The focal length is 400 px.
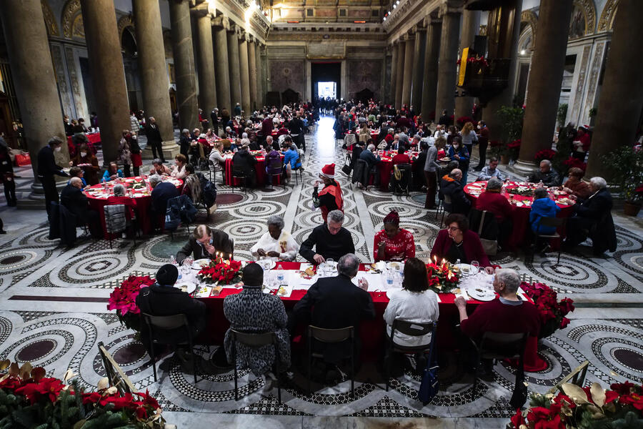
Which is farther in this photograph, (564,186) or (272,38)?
(272,38)

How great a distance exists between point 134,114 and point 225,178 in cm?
1274

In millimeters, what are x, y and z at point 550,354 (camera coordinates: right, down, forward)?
(2180, 1330, 3834)

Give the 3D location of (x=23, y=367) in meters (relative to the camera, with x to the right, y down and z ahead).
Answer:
(-1.54, 0.79, 2.08)

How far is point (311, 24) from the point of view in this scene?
30.0 m

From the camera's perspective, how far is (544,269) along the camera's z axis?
18.4 feet

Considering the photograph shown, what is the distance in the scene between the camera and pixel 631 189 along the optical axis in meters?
7.30

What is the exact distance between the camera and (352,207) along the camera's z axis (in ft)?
27.3

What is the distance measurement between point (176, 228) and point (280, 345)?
4135 millimetres

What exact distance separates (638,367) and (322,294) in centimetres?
306

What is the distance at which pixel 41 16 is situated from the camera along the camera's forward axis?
7.68 meters

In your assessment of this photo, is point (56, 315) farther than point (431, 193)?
No

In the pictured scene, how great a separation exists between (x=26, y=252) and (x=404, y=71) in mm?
21363

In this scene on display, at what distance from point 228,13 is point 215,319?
18.1 meters

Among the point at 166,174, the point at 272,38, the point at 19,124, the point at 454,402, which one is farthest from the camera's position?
the point at 272,38

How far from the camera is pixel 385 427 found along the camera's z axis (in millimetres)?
3041

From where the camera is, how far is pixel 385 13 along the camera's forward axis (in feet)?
101

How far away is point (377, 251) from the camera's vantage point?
443 cm

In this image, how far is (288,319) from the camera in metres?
3.37

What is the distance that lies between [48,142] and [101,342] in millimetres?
5688

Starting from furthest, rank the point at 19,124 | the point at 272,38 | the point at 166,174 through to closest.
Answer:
the point at 272,38 → the point at 19,124 → the point at 166,174

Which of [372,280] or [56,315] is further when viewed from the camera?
[56,315]

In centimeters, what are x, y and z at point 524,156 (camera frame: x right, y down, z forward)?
(513, -146, 1020)
